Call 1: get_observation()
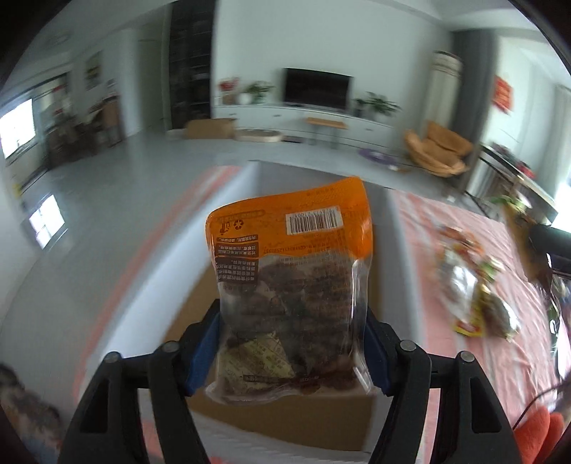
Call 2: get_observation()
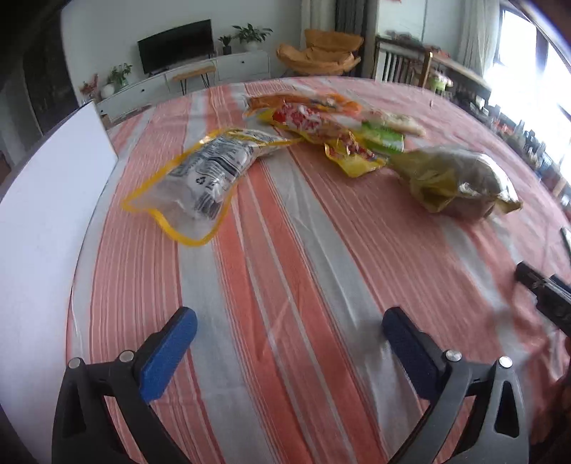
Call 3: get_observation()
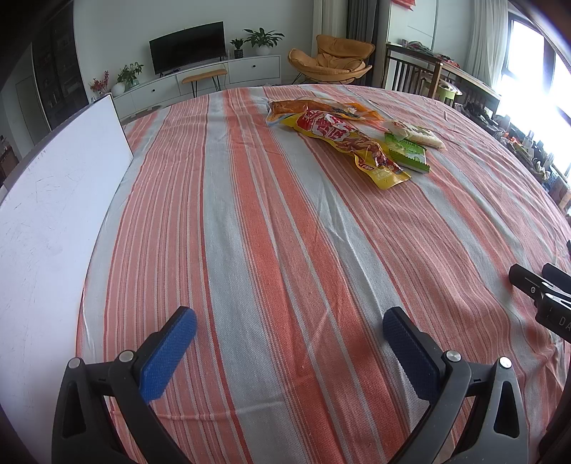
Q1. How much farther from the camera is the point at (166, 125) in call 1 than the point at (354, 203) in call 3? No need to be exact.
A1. 97 inches

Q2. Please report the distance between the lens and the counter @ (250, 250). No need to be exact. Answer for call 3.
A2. 6 inches

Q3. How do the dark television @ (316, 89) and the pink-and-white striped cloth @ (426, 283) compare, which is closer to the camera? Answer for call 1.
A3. the pink-and-white striped cloth

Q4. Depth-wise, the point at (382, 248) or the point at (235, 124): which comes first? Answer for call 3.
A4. the point at (382, 248)

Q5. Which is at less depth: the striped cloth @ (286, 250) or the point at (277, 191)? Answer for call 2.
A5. the striped cloth @ (286, 250)

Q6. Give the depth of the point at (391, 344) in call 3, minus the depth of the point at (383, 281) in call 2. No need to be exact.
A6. -1 inch

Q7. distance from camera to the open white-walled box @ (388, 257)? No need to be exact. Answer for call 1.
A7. 14 inches

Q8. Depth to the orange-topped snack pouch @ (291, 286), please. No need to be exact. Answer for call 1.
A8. 4 inches

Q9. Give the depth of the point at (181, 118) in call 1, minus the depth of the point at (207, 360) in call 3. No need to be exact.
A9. 98 inches

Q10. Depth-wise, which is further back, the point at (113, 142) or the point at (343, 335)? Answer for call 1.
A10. the point at (113, 142)

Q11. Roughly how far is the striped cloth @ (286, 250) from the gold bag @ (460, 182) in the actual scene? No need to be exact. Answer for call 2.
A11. 5 inches

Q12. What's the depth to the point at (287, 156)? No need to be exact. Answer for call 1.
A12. 85 inches

